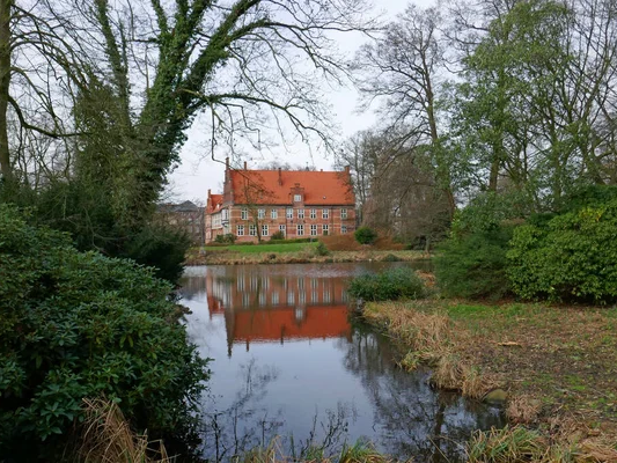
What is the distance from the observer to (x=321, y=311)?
1489 cm

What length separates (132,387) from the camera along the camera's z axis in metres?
4.00

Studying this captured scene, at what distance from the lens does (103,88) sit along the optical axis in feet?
24.0

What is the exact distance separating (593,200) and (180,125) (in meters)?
10.1

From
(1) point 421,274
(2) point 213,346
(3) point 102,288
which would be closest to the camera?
(3) point 102,288

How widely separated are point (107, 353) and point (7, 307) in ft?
2.51

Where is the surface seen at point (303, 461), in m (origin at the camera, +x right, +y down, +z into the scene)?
(-0.04, 1.84, 4.21)

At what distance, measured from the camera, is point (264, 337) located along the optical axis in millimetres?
11274

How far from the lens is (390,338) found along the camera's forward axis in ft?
34.5

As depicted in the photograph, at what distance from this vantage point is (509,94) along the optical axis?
1368 centimetres

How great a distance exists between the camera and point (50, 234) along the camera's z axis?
5.45 metres

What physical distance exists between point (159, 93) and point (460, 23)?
1151cm

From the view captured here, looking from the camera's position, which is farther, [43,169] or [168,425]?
[43,169]

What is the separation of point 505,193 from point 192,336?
860 cm

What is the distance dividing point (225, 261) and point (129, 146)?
30.4m

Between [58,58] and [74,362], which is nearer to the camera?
[74,362]

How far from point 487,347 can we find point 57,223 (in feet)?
24.3

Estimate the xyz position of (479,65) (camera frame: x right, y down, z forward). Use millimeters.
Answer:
(4609, -4469, 14177)

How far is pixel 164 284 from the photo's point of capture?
6093 mm

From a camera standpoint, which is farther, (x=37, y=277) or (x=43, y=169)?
(x=43, y=169)

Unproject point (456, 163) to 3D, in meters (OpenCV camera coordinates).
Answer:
(4.09, -1.87, 14.52)

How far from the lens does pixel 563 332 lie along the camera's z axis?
9112 millimetres

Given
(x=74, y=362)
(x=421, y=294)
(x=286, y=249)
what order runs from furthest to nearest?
(x=286, y=249) → (x=421, y=294) → (x=74, y=362)
